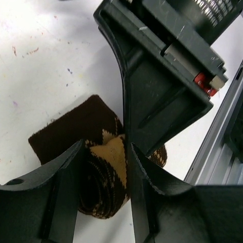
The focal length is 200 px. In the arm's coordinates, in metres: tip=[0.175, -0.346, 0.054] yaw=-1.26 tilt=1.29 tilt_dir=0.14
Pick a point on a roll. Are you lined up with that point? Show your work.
Roll: at (105, 172)
Where the gripper would land if it went straight down: (101, 148)
Gap right in the picture ≈ 0.001 m
Gap up in the picture ≈ -0.019 m
Picture right, in the arm's axes = (cos(yaw), sin(yaw)) = (cos(-1.26), sin(-1.26)) = (0.306, -0.952)
Picture up, in the arm's axes = (-sin(yaw), cos(yaw)) = (0.952, 0.306)
Move = gap right × picture right + gap up × picture up = 0.001 × (0.306, -0.952) + (-0.019) × (0.952, 0.306) = (-0.018, -0.007) m
Goal = tip + move = (0.175, -0.346) + (-0.018, -0.007) = (0.157, -0.353) m
Length of the move = √((-0.018)² + (-0.007)²) = 0.019 m
Lined up (within 0.02 m)? 0.019 < 0.02, so yes
